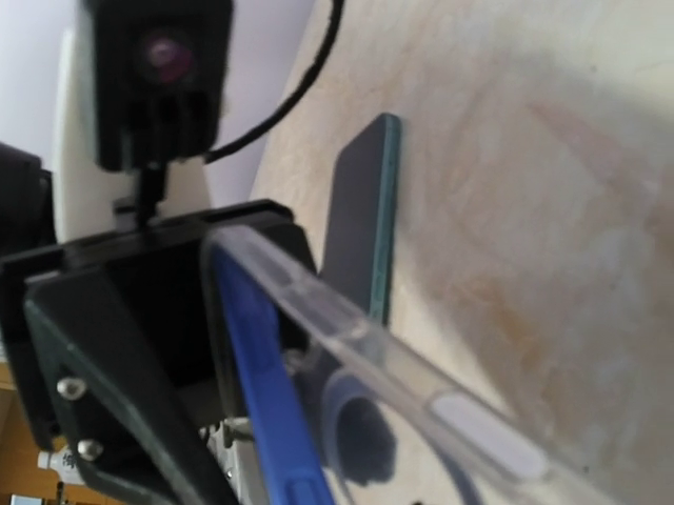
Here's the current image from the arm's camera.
Is the distance from the camera to point (583, 463) smaller than the distance from the camera to point (64, 188)?
=> Yes
Give the depth of point (159, 193) relative to the camera. No need to be exact.
=> 15 centimeters
Determine whether point (154, 322) is positioned at a distance of less than 30 centimeters from the camera.
=> Yes
If you measured from the camera, would point (107, 116) or point (46, 459) be closer?
=> Point (107, 116)
Is point (242, 35) less than 90 centimeters away from where the picture was taken?
=> Yes
